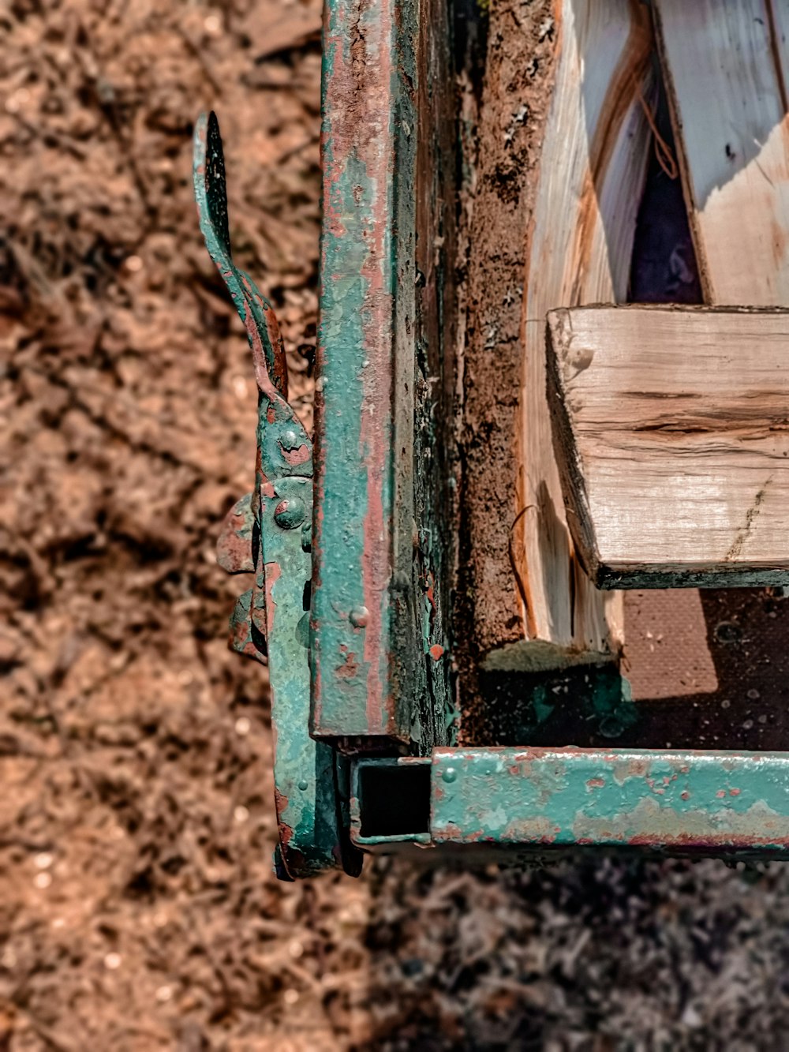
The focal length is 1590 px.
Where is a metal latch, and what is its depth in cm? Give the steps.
Position in the image: (273, 555)
Edge pixels: (215, 117), (315, 870)
Size in the image = sqrt((315 - 215)^2 + (870 - 117)^2) = 760 px
Physical size ≈ 30.0 cm
Depth = focal length * physical size / size in the image = 1590 * 30.0 / 760 = 62.8 cm
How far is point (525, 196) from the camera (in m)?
0.724
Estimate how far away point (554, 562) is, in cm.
70.1
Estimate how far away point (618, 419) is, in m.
0.624
